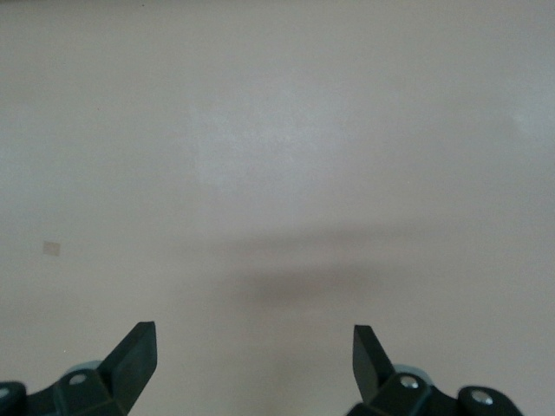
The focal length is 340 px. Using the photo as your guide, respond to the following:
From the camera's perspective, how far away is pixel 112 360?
11.7 cm

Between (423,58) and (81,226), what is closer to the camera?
(423,58)

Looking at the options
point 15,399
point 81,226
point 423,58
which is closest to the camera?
point 15,399

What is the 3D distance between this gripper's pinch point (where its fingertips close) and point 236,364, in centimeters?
50.2

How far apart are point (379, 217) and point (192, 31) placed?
1.473 ft

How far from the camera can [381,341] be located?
59.8cm

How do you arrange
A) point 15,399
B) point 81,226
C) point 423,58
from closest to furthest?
point 15,399
point 423,58
point 81,226

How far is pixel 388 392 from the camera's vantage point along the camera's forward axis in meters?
0.101

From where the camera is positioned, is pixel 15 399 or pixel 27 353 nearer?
pixel 15 399

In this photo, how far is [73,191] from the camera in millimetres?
589

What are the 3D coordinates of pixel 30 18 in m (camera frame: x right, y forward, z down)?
(-0.423, 0.566, -0.324)

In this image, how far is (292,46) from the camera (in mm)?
561

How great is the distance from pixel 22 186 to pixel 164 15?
15.40 inches

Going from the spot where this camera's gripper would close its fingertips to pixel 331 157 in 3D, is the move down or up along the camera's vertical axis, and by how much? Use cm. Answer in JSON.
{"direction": "up", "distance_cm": 14.9}

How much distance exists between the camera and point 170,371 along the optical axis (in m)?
0.612

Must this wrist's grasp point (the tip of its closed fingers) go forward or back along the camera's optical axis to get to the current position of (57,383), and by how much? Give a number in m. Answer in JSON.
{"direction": "back", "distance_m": 0.060}

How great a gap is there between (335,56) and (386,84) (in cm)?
9.8

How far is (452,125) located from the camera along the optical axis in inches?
22.29

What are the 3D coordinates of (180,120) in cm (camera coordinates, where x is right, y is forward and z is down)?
(-17.0, 57.4, -15.3)

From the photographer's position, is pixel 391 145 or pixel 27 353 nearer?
pixel 391 145

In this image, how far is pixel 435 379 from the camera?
0.598 meters

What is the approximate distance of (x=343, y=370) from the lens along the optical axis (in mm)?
604

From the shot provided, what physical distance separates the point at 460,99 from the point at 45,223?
0.756m

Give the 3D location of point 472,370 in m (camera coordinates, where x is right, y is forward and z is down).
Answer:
(0.346, 0.597, 0.290)

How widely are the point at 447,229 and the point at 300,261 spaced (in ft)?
0.861

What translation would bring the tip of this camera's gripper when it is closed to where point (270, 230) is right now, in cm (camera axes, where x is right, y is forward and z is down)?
(-0.4, 42.3, -2.4)

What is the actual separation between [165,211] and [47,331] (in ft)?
1.044
